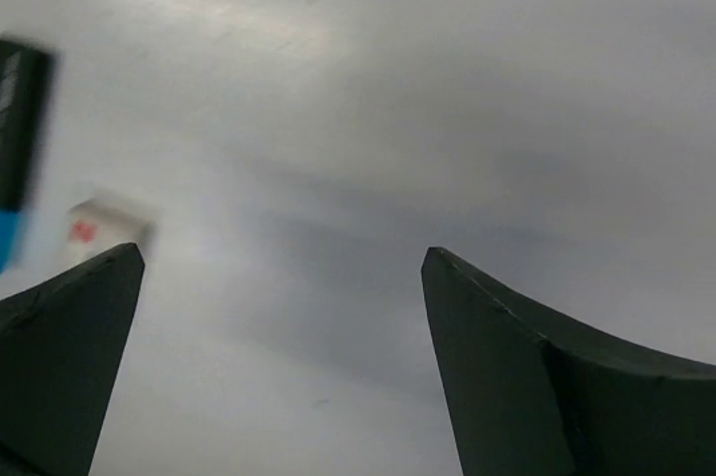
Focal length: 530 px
Checking the blue-and-black marker at (22,67) against the small white eraser at (107,221), the one nearer my gripper is the small white eraser.
